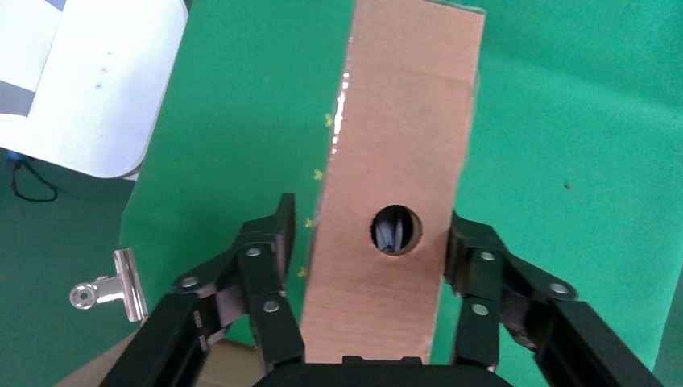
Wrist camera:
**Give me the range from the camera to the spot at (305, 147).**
roughly 37.7 cm

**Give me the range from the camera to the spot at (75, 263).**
roughly 96.1 cm

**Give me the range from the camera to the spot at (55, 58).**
roughly 72.1 cm

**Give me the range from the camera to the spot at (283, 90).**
roughly 37.9 cm

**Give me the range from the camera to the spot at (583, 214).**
roughly 36.3 cm

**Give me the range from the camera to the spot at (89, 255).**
roughly 95.9 cm

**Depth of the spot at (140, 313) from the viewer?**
roughly 36.1 cm

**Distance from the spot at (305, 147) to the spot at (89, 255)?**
roughly 90.5 cm

